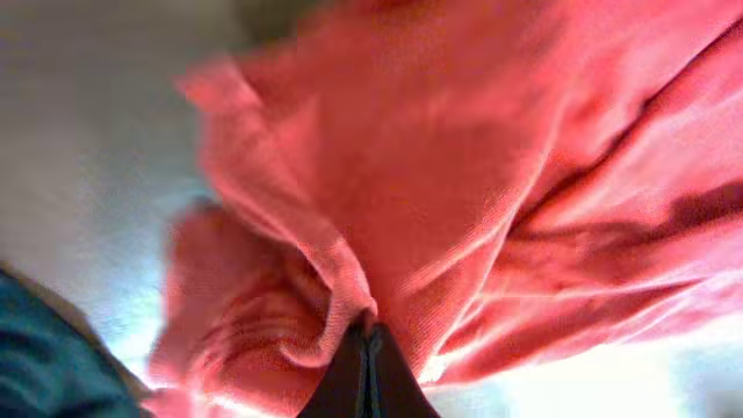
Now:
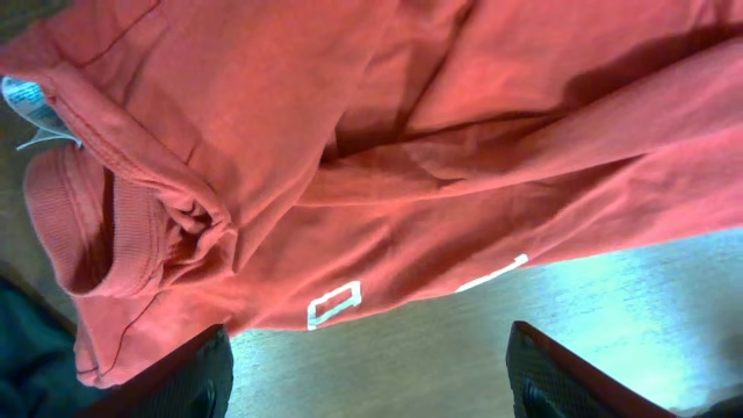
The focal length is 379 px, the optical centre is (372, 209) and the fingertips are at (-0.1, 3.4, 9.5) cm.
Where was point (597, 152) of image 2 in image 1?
[691, 271]
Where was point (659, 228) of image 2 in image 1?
[706, 329]
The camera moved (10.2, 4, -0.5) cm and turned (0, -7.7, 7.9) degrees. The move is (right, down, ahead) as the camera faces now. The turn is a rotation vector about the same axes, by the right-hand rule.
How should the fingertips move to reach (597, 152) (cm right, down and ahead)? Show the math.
In image 1: (691, 271)
Lens distortion: small
With the camera's turn undone = (691, 271) rotated by (0, 7.7, -7.9) degrees = (796, 225)
Disparity in x = 796 - 597 = 199 px
Pixels from centre = 796 - 372 = 424 px
Depth = (focal length * move right - pixels from centre * move ahead) / disparity = (379 * 10.2 - 424 * (-0.5)) / 199 = (3865.8 - (-212)) / 199 = 4077.8 / 199 = 20.5 cm
Right of the camera = (x - centre x) * depth / focal length = (597 - 372) * 20.5 / 379 = 12.2 cm
Down from the camera = (y - centre y) * depth / focal length = (152 - 209) * 20.5 / 379 = -3.1 cm
From the fingertips = (right, down, depth) - fingertips = (12.2, -3.1, 20.5) - (-0.1, 3.4, 9.5) = (12.3, -6.5, 11.0) cm
Between the fingers? no
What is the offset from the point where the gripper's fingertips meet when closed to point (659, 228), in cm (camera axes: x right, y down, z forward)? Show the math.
In image 1: (706, 329)
Lens distortion: small
With the camera's turn undone = (706, 329) rotated by (0, 7.7, -7.9) degrees = (826, 289)
Disparity in x = 826 - 659 = 167 px
Pixels from centre = 826 - 372 = 454 px
Depth = (focal length * move right - pixels from centre * move ahead) / disparity = (379 * 10.2 - 454 * (-0.5)) / 167 = (3865.8 - (-227)) / 167 = 4092.8 / 167 = 24.5 cm
Right of the camera ≈ 18.9 cm
Down from the camera ≈ 1.2 cm
From the fingertips = (right, down, depth) - fingertips = (18.9, 1.2, 24.5) - (-0.1, 3.4, 9.5) = (19.0, -2.2, 15.0) cm
Between the fingers? no
